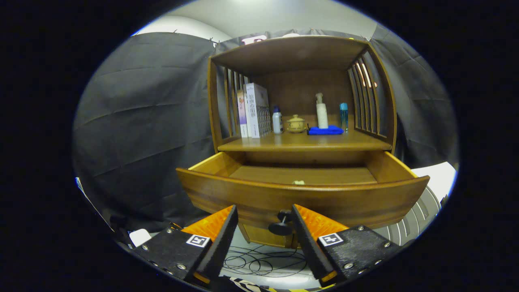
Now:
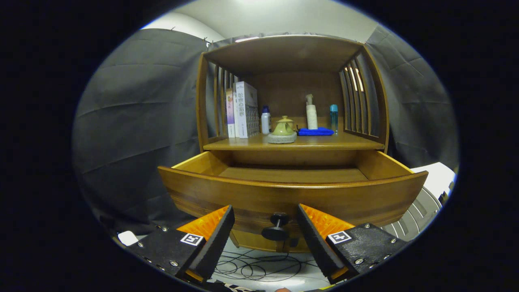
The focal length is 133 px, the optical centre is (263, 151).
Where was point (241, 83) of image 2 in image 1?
[251, 85]
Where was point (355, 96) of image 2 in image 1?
[364, 94]
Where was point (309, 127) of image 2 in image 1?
[320, 126]
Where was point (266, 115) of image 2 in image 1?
[277, 115]
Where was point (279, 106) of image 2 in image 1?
[291, 103]
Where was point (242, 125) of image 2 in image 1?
[254, 126]
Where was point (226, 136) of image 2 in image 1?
[239, 136]
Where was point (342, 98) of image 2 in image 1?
[351, 96]
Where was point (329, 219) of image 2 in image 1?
[323, 220]
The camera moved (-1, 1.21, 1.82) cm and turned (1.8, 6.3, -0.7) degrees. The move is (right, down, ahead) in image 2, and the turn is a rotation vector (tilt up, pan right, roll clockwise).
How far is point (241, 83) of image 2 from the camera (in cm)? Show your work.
Match in image 1: (251, 85)
Lens distortion: too large to triangulate
Estimated depth ~ 43.0 cm
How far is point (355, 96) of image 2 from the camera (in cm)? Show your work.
Match in image 1: (364, 94)
Lens distortion: too large to triangulate
Estimated depth ~ 38.3 cm
